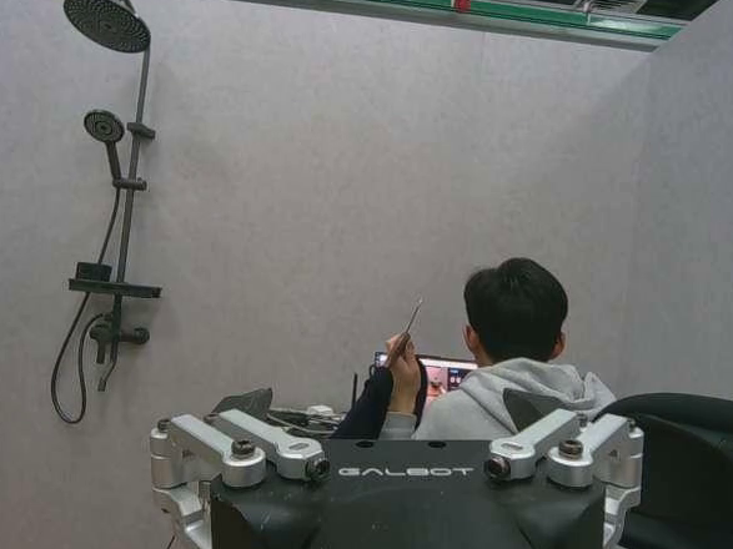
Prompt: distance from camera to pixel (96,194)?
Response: Roughly 174.8 centimeters.

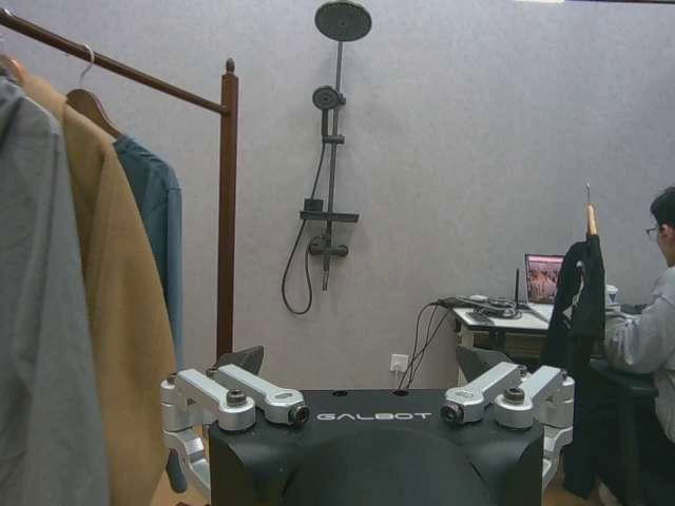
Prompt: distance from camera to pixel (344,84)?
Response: Roughly 199.4 centimeters.

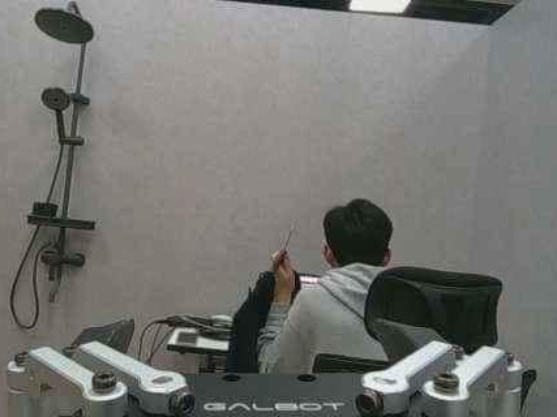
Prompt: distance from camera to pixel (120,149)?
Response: Roughly 227.1 centimeters.

